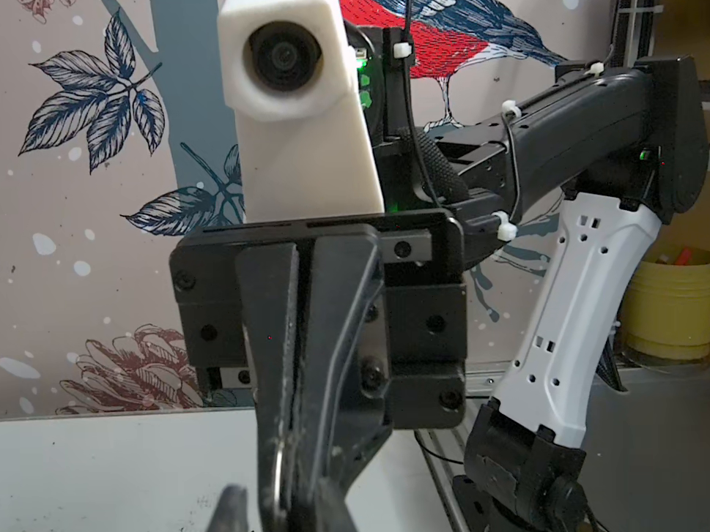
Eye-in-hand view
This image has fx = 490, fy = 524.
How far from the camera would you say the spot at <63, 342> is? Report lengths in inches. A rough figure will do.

27 inches.

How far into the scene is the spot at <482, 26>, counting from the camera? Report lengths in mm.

637 millimetres.

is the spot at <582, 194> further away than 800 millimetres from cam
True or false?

False.

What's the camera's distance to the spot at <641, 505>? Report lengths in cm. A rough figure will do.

60 centimetres.

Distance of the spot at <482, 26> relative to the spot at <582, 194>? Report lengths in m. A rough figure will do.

0.30 metres.

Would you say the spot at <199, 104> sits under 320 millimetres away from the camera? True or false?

False.

